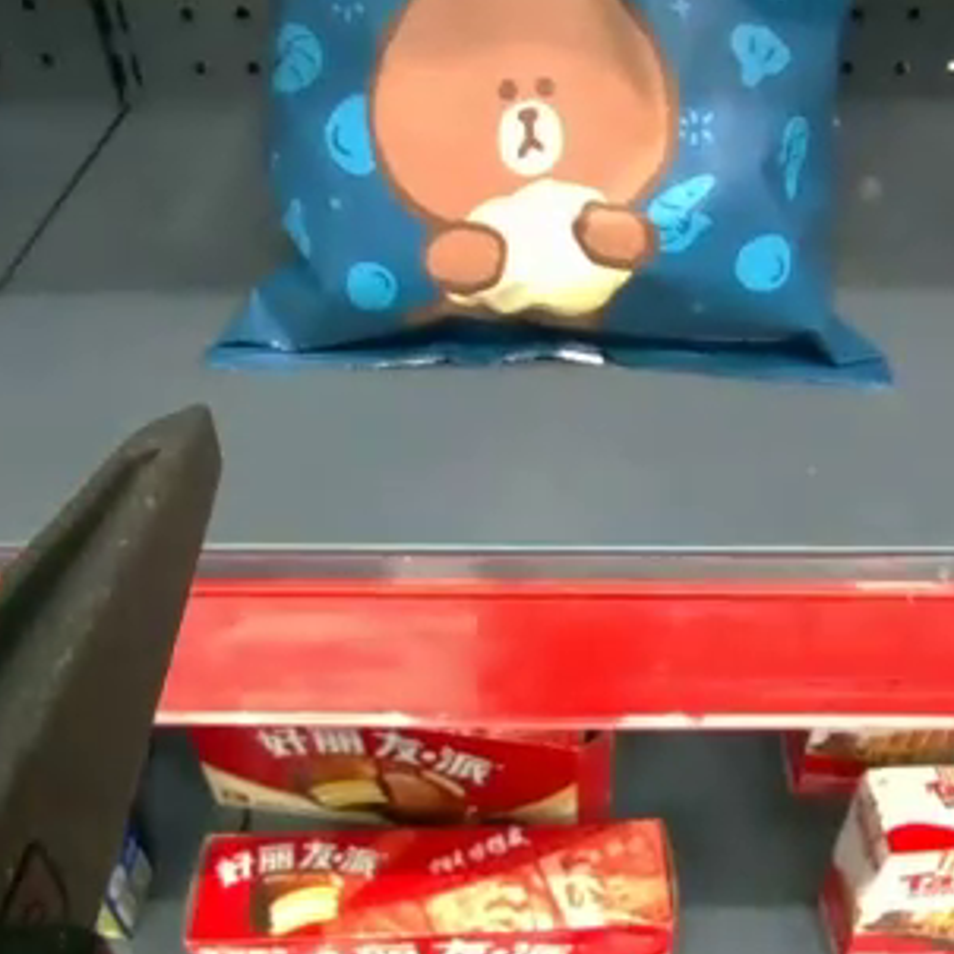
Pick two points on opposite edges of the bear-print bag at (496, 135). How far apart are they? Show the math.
True size: about 16.6 cm
Edges: (273, 129), (829, 146)
Size in pixels = sqrt((829 - 273)^2 + (146 - 129)^2) = 556 px
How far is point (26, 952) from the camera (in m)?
0.06
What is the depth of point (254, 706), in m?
0.28
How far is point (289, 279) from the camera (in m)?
0.32
